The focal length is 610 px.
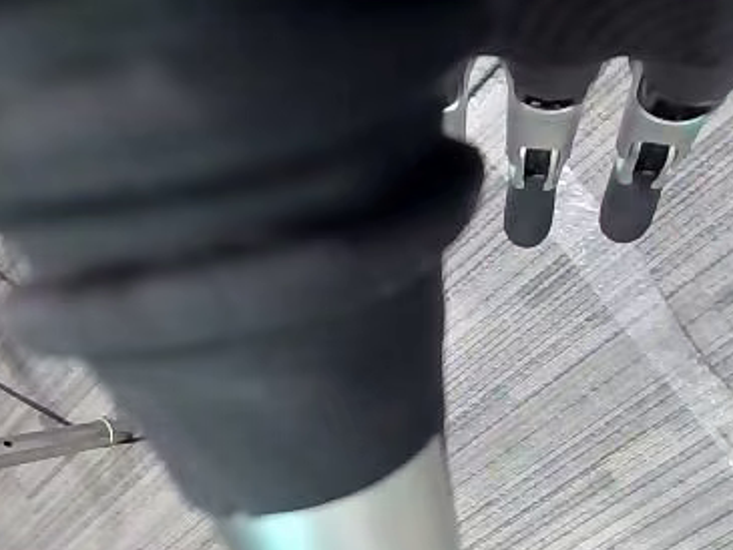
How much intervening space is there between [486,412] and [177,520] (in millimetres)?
468

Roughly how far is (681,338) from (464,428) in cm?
24.6

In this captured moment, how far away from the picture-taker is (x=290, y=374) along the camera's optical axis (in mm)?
70

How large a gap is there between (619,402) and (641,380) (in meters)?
0.032

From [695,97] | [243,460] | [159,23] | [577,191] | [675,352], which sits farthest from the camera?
[577,191]

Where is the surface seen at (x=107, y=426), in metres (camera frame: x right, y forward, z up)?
(-0.354, 0.860, -0.211)

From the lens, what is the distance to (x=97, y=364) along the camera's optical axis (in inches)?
2.84

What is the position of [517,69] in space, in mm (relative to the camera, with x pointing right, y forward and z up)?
(29, 120, 39)

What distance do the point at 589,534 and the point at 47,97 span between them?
65.2cm

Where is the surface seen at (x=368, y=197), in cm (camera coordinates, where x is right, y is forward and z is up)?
(0.0, 6.7, 0.8)

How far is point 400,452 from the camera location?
7.9 centimetres

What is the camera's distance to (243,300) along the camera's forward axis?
2.56 inches

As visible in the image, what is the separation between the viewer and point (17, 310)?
0.073 metres

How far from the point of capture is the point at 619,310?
0.593 m

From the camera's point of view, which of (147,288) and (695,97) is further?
(695,97)

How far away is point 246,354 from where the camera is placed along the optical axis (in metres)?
0.068

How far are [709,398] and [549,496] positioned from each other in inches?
7.56

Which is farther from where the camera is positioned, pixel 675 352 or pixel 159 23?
pixel 675 352

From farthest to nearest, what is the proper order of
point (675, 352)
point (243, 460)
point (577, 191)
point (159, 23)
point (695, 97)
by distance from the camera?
point (577, 191) → point (675, 352) → point (695, 97) → point (243, 460) → point (159, 23)

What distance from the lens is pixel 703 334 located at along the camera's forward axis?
0.555 m

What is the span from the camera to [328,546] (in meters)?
0.078

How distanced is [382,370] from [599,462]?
0.594m
